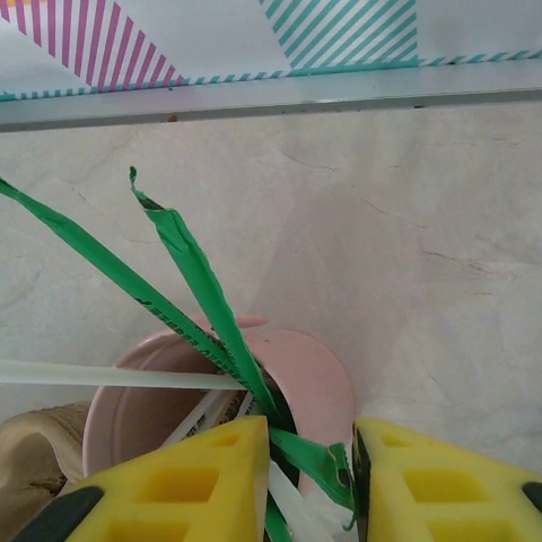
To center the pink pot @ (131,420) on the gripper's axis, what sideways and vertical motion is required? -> The in-plane displacement from the gripper axis to the pink pot @ (131,420) amounts to 8.0 cm to the left and 7.6 cm down.
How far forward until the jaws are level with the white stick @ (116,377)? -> 7.6 cm along the approach axis.
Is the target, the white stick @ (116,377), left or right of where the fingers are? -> Left for the white stick @ (116,377).
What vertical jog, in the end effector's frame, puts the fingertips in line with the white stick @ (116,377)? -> The gripper's vertical error to the white stick @ (116,377), expressed in its own frame, is 4.7 cm down.
